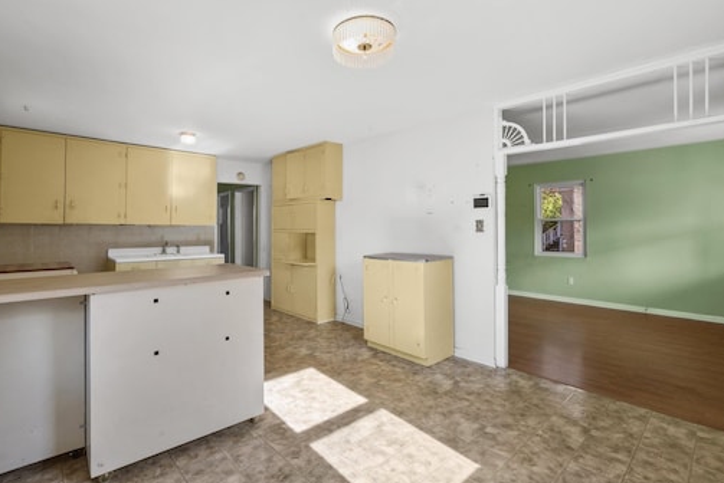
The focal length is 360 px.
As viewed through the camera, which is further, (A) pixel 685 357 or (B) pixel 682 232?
(B) pixel 682 232

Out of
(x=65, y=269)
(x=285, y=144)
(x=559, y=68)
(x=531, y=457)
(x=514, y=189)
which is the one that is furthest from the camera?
(x=514, y=189)

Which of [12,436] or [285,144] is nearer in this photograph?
[12,436]

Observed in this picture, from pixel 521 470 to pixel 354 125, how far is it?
354 centimetres

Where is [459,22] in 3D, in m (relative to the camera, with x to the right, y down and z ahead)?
(0.57, -1.28, 2.05)

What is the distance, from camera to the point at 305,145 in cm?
520

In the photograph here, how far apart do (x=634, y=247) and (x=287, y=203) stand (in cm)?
559

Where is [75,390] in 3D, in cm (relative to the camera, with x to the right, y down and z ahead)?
(-170, 87, 214)

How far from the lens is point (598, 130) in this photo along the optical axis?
14.6 feet

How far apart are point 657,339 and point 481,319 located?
8.15 feet

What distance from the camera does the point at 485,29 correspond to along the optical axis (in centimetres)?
214

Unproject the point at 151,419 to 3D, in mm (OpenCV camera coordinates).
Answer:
(-1213, 1014, 2099)

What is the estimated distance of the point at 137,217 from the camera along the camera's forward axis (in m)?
4.99

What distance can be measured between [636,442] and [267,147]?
16.4 ft

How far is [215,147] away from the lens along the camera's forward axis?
17.1 feet

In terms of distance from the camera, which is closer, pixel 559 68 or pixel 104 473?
pixel 104 473

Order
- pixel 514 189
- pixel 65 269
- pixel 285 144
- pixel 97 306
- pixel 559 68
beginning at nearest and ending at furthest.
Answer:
pixel 97 306 → pixel 559 68 → pixel 65 269 → pixel 285 144 → pixel 514 189

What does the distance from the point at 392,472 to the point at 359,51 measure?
2.43m

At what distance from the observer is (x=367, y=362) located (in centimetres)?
372

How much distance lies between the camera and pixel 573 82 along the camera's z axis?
2976 millimetres

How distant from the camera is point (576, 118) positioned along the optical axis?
391cm

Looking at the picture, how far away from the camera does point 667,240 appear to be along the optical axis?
559cm

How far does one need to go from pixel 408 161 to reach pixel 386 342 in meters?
2.16
